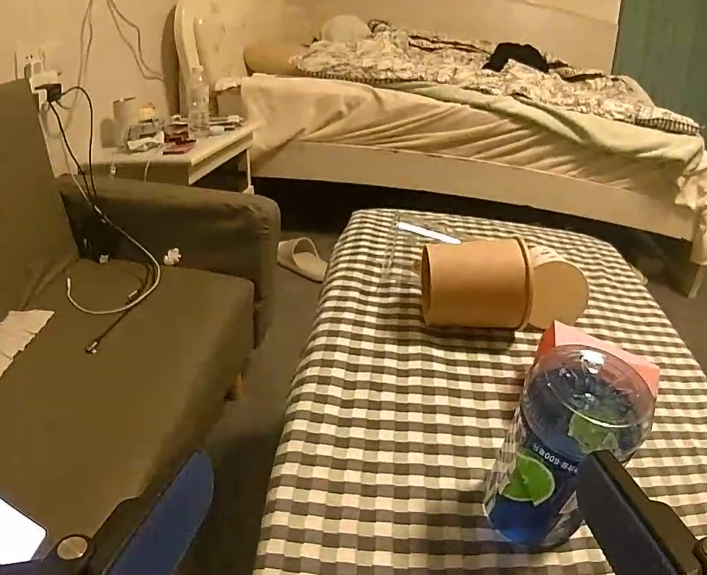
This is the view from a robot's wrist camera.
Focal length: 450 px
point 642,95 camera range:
1795 mm
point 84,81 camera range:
1014 mm
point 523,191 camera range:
1473 mm
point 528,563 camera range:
211 mm
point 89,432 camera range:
525 mm
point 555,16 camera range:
2330 mm
